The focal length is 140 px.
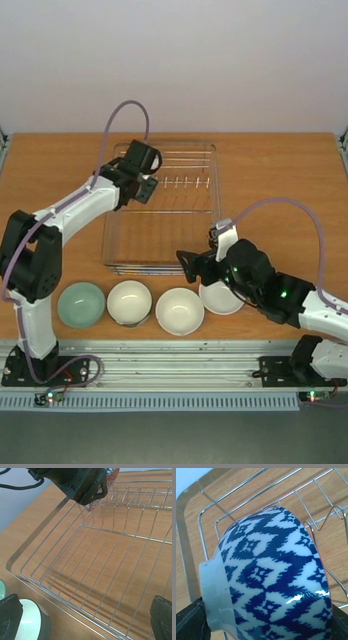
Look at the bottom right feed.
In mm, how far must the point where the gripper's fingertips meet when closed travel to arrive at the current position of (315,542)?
146

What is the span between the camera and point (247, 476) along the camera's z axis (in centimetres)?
27.6

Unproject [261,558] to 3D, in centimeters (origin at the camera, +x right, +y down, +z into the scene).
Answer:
(0.0, 0.2, 6.6)

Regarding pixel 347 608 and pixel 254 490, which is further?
pixel 254 490

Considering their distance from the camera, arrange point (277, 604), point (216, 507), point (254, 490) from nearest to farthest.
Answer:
1. point (277, 604)
2. point (254, 490)
3. point (216, 507)

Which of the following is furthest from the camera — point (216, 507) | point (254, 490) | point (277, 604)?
point (216, 507)

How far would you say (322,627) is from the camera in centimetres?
6.5

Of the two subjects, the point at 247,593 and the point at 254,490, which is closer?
the point at 247,593

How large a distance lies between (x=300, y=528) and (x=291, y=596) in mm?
33

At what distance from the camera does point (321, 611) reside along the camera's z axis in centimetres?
6.3

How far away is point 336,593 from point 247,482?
0.807ft

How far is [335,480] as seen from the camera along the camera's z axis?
0.21 meters

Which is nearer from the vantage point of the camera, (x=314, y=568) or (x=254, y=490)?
(x=314, y=568)

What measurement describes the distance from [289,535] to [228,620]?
5.4 centimetres

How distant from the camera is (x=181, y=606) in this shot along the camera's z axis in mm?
279

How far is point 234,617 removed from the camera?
7.1 centimetres

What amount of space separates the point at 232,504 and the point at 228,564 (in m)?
0.23

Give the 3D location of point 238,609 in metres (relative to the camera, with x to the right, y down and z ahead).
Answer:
(-0.012, 0.027, 0.069)

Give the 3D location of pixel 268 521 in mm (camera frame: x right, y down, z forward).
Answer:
(4, -18, 76)

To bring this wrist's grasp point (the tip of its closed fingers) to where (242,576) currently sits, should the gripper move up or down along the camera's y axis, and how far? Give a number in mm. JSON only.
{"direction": "up", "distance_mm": 22}

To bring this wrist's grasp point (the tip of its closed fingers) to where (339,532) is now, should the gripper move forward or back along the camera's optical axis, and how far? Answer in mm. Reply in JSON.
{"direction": "forward", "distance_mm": 105}

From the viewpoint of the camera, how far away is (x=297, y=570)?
0.06m

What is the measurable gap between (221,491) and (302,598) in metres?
0.30

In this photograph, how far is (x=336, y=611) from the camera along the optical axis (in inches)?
2.85

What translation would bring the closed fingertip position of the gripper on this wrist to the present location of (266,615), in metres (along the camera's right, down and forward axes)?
(0.001, -0.005, -0.032)

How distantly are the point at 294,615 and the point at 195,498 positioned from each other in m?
0.35

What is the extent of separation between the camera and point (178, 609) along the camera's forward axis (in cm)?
27.9
